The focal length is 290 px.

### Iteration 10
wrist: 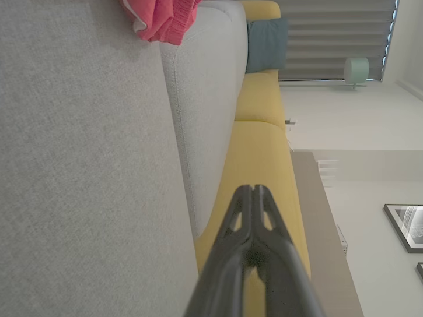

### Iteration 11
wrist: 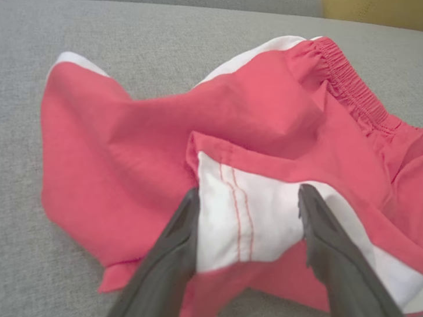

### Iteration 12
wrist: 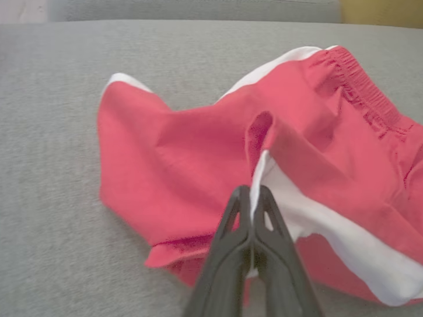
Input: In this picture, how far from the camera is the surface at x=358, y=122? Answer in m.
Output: 0.21
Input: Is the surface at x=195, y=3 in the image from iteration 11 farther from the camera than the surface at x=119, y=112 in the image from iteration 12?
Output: Yes
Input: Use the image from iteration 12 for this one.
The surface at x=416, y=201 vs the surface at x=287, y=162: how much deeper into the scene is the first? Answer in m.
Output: 0.08
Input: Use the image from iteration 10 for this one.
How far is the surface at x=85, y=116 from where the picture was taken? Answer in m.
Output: 0.22
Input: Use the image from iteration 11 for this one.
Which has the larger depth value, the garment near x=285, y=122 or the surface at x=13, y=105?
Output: surface at x=13, y=105
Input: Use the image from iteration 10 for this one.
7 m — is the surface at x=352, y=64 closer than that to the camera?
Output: Yes
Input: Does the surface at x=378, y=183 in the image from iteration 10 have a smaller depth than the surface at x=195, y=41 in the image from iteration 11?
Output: No
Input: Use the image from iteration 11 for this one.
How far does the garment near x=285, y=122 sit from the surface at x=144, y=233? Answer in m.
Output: 0.09
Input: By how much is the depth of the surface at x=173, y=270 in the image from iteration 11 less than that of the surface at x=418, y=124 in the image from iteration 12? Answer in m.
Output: 0.15
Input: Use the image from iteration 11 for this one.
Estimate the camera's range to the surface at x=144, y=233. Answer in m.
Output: 0.12
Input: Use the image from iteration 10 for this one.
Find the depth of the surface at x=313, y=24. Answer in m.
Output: 3.35
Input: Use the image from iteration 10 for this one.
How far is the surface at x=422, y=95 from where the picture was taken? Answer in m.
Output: 2.85
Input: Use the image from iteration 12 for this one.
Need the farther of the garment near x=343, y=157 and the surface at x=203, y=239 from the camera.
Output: garment near x=343, y=157
